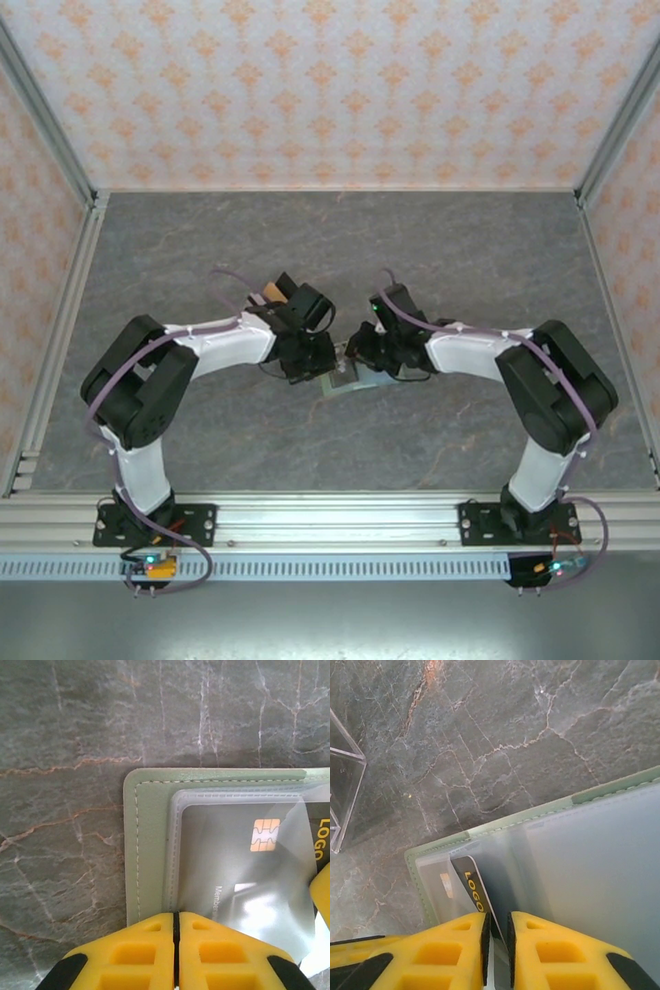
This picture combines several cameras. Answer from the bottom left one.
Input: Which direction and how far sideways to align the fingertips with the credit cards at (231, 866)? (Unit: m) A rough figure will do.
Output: right by 0.02
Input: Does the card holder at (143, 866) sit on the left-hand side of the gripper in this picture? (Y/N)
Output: Y.
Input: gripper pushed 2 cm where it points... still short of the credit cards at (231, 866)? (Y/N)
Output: N.
